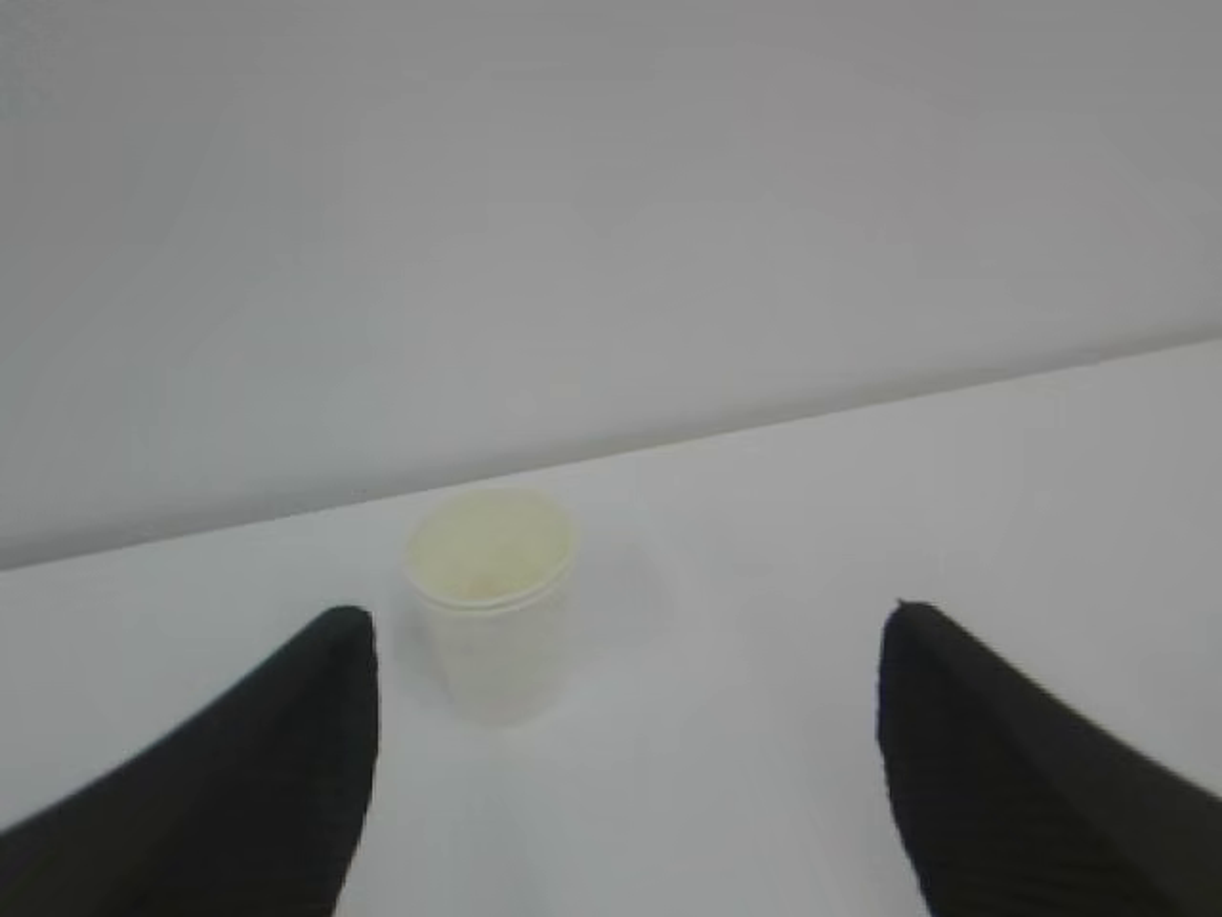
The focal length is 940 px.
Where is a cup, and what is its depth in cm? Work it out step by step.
Location: (489, 554)
Edges: (491, 490), (491, 725)
Apparent size = 725 - 490 = 235 px
Real size ≈ 9.9 cm
Distance = focal length * real size / apparent size = 940 * 9.9 / 235 = 39.6 cm
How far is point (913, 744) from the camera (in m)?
0.100
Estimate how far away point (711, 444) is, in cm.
56.0
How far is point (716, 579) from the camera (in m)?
0.470
